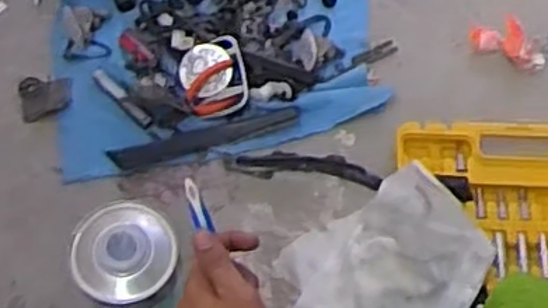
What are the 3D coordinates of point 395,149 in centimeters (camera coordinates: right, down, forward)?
(13.9, -0.5, 101.4)

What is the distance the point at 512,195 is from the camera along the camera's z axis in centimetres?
98.9

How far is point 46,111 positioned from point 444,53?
493mm

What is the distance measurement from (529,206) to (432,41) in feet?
0.80

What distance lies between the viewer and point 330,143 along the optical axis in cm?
103.2

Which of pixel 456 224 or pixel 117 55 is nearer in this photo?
pixel 456 224

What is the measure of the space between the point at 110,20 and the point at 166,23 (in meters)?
0.07

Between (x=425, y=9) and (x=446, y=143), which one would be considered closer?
(x=446, y=143)

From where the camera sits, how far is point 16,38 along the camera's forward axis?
1118mm

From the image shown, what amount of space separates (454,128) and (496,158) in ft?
0.19

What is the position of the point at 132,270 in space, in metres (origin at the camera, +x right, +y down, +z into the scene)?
(-0.130, 0.108, 0.802)

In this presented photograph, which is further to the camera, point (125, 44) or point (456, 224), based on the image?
point (125, 44)

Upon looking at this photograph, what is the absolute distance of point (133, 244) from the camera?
31.45 inches

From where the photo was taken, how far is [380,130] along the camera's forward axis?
1.04 m

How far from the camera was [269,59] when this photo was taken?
1.06 meters

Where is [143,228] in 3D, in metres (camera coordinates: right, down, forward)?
(-0.123, 0.071, 0.820)

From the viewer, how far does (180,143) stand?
101.4cm

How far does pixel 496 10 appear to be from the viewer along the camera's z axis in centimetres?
111.8

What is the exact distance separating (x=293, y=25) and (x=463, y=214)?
322 millimetres

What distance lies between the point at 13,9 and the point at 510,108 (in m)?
0.64

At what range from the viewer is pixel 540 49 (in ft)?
3.55
